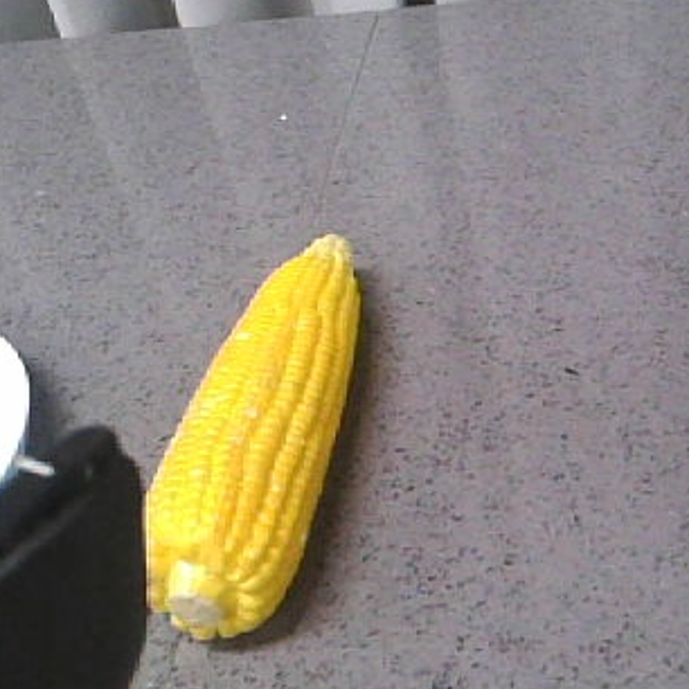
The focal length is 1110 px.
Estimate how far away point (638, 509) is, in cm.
36.6
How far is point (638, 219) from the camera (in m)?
0.50
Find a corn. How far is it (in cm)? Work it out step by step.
Location: (235, 489)
Opposite edges: (185, 413), (327, 454)
Span in pixels = √((327 - 185)² + (454 - 413)²) = 148 px
Physical span ≈ 4.8 cm
Depth = focal length · physical span / span in pixels = 1110 · 4.8 / 148 = 36.0 cm
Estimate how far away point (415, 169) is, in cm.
56.0
